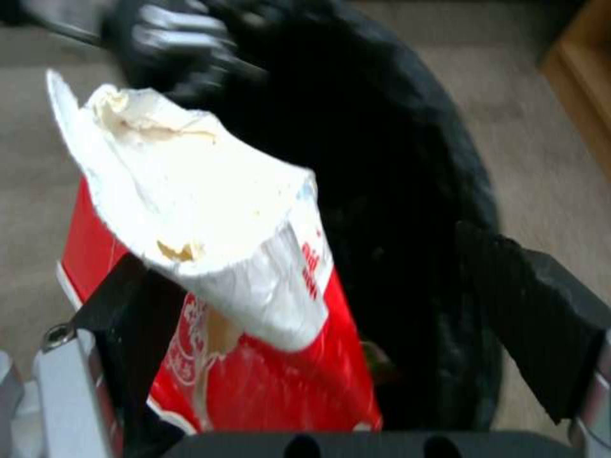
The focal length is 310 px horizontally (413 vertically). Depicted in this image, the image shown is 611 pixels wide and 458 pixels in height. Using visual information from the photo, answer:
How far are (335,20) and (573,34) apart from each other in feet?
3.099

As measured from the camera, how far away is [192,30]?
0.619ft

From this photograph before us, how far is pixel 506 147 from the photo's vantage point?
0.731 m

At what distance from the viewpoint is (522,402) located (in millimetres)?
508

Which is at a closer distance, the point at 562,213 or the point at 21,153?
the point at 21,153

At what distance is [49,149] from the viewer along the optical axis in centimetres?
56.7

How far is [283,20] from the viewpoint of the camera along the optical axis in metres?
0.202

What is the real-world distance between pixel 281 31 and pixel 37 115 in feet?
2.068

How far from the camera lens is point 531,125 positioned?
2.547ft

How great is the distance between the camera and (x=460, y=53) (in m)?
0.839

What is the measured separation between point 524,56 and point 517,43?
0.043 m

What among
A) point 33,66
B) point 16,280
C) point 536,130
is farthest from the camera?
point 536,130

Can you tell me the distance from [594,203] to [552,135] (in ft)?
0.509

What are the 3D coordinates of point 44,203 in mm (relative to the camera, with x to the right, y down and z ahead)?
(-449, -36, 529)

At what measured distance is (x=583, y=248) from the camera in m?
0.658

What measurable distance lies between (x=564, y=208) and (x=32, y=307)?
1.032 metres

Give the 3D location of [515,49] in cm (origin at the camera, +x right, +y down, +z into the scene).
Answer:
(61.2, -39.6, 89.1)

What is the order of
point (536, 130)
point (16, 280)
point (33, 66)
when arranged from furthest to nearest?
point (536, 130) > point (33, 66) > point (16, 280)

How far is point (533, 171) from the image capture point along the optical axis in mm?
716

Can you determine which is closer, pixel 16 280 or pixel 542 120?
pixel 16 280

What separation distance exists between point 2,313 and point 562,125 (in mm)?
1208

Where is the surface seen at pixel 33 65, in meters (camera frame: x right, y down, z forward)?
(-0.558, -0.256, 0.632)

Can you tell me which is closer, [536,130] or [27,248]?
[27,248]
